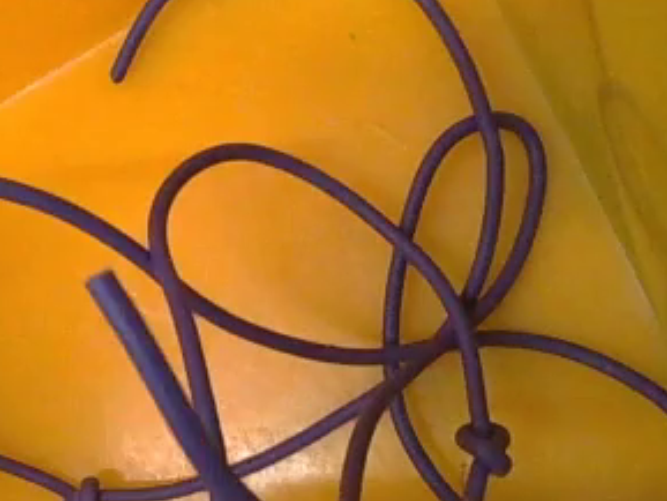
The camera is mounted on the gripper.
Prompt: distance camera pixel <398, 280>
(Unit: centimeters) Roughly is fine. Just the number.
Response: 13

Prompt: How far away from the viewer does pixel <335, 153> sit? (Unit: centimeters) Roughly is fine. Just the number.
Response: 13

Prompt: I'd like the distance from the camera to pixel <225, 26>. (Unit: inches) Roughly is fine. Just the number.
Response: 5

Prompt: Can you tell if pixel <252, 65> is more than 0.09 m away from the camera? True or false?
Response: true

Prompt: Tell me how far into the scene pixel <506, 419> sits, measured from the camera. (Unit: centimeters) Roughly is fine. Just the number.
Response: 13

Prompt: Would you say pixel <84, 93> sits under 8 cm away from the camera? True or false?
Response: false

